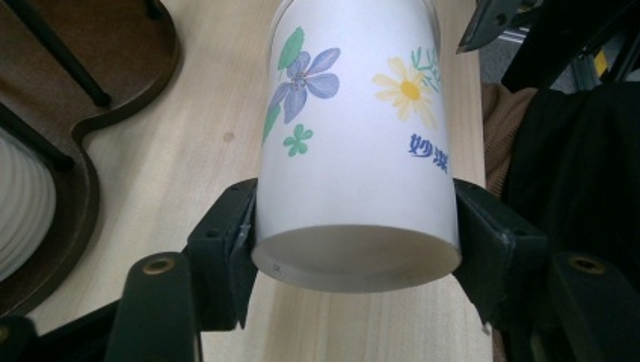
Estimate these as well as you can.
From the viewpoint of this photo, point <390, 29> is 7.7 cm away.
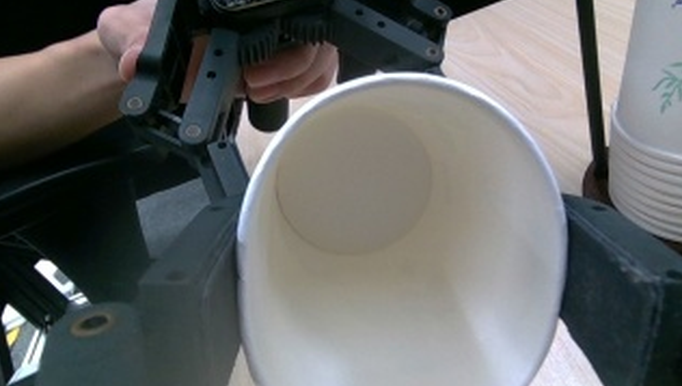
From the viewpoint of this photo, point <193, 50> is 18.4 cm away.
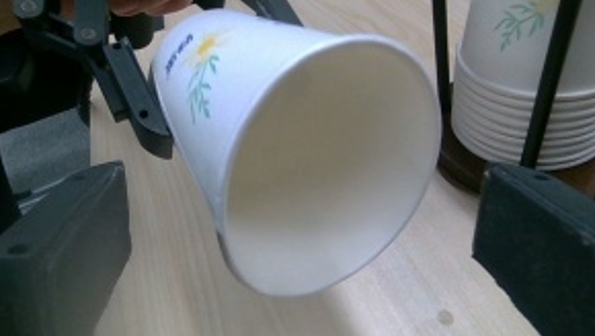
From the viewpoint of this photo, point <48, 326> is 6.1 cm away.
